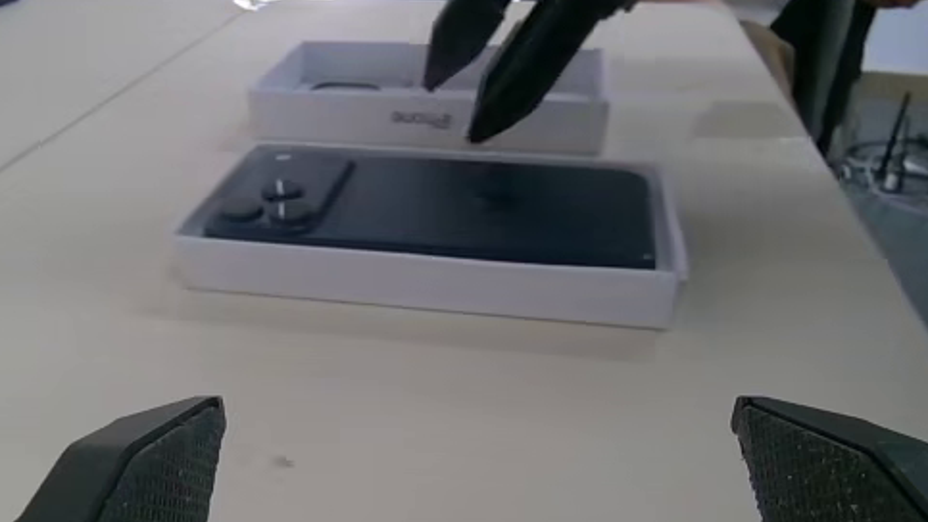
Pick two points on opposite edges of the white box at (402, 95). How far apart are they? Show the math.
True size ≈ 17.0 cm
Edge pixels: (252, 90), (607, 103)
Size in pixels = √((607 - 252)² + (103 - 90)²) = 355 px
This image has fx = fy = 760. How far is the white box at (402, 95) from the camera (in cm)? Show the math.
Depth = focal length × true size / size in pixels = 760 × 17.0 / 355 = 36.4 cm
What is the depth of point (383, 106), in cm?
36.0
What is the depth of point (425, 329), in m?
0.247
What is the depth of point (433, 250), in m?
0.246
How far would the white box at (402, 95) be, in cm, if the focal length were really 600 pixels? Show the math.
Depth = focal length × true size / size in pixels = 600 × 17.0 / 355 = 28.7 cm
